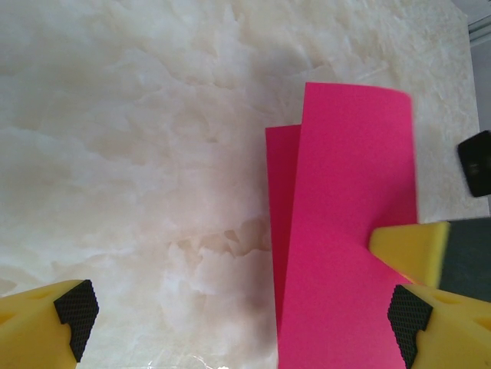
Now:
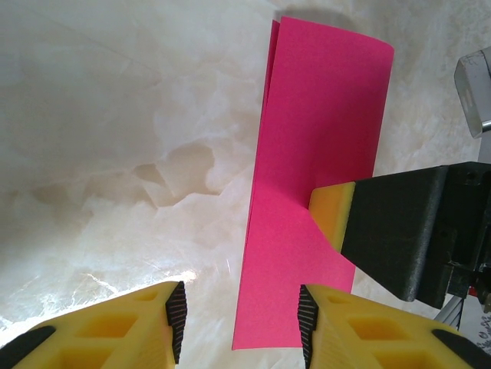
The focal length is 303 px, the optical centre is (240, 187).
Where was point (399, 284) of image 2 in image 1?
moved
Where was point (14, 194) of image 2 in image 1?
[170, 243]
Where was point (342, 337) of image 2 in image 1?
on the gripper
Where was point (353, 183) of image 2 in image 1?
moved
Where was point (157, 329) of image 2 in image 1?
on the gripper
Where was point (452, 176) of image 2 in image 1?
moved
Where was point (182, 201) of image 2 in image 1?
[249, 253]
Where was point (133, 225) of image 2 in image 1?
[222, 266]
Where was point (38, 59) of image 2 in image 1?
[184, 176]
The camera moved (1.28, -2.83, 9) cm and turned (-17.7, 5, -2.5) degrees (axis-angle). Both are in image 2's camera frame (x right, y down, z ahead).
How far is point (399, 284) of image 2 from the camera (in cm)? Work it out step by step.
In image 1: it moved, so can't triangulate
Estimated depth ≈ 13.0 cm
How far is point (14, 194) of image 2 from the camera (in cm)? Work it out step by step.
In image 1: (170, 243)
Lens distortion: small
With the camera's turn undone = (170, 243) rotated by (17.7, -5, 2.5) degrees = (142, 145)
Disparity in x = 142 − 14 = 128 px
Pixels from centre = 142 − 240 = -98 px
Depth = (focal length × move right − pixels from centre × move ahead) ÷ disparity = (303 × 1.28 − (-98) × 9) ÷ 128 = (387.84 − (-882)) ÷ 128 = 1269.84 ÷ 128 = 9.9 cm
